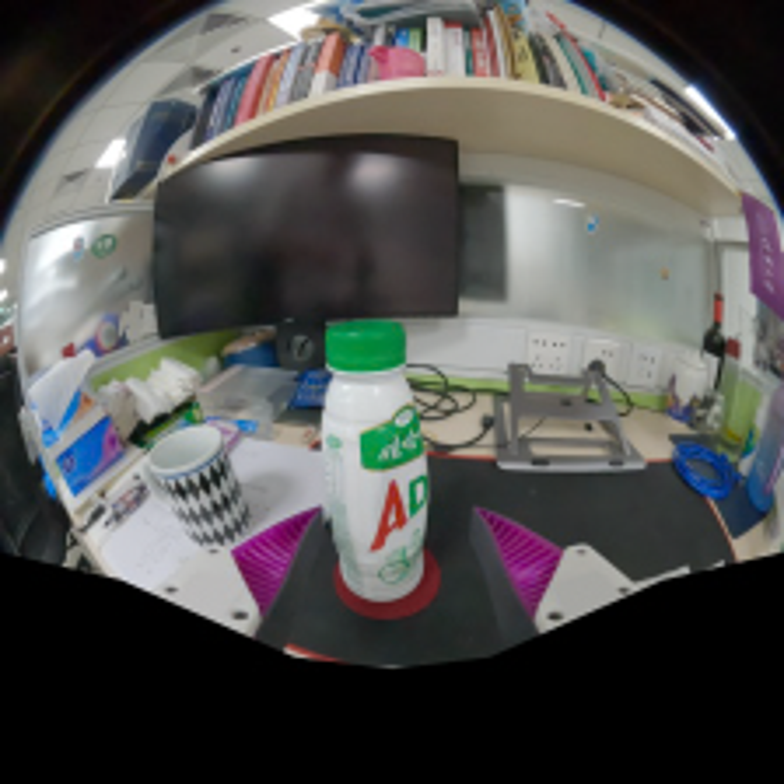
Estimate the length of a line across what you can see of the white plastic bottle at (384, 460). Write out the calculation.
True size ≈ 4.5 cm
Opposite edges: (327, 464), (425, 458)
Apparent size = √((425 - 327)² + (464 - 458)²) = 98 px
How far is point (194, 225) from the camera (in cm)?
37.4
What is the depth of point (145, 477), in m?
0.218
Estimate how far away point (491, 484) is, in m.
0.330
